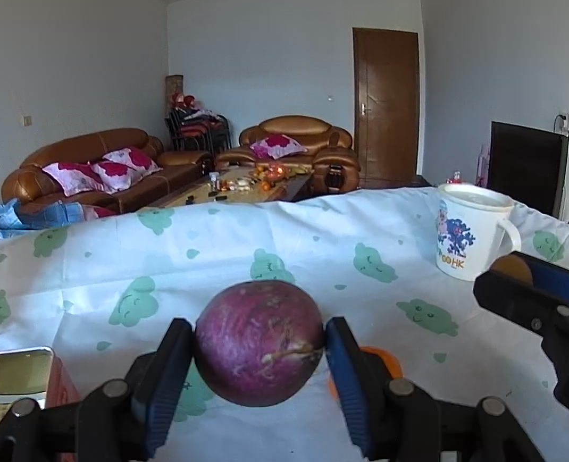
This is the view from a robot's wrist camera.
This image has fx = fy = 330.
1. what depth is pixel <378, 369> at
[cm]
About 8.8 centimeters.
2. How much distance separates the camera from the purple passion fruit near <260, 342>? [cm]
About 9.6 centimeters.
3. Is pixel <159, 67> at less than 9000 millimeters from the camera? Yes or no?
Yes.
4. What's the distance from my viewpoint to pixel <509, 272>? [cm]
About 12.6 centimeters.
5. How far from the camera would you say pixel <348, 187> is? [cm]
About 322.7 centimeters.
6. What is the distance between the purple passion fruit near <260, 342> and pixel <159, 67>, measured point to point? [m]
About 4.741 meters.
